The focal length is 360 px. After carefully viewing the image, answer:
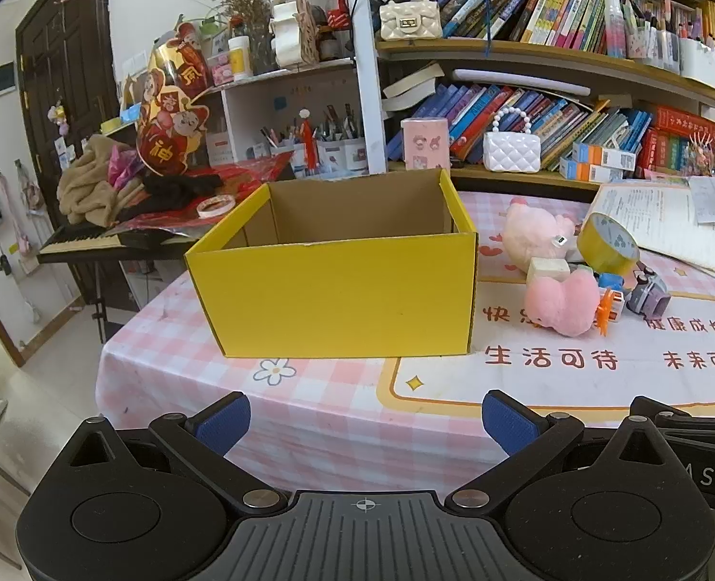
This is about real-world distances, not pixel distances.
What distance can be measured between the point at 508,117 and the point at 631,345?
571mm

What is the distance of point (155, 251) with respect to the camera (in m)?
0.644

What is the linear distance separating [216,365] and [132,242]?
1.583ft

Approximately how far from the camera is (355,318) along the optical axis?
297 millimetres

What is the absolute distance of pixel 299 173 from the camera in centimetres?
89.4

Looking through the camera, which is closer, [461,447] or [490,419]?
[490,419]

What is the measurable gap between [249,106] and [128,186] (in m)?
0.443

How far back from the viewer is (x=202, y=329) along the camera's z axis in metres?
0.387

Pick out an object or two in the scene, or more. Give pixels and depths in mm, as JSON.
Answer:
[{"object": "worktop", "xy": [317, 422], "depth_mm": 280}]

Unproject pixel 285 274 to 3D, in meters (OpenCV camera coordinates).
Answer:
(-0.057, -0.013, 0.283)

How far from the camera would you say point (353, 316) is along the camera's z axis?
29.7 centimetres

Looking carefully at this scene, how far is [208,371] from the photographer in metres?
0.326

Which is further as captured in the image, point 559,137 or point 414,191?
point 559,137

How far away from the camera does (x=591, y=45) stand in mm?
510

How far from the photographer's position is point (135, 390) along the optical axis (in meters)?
0.384

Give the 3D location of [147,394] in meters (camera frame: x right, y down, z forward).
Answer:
(-0.260, 0.125, 0.374)

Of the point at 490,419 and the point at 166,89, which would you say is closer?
the point at 490,419

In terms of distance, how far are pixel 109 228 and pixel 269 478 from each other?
0.833 meters
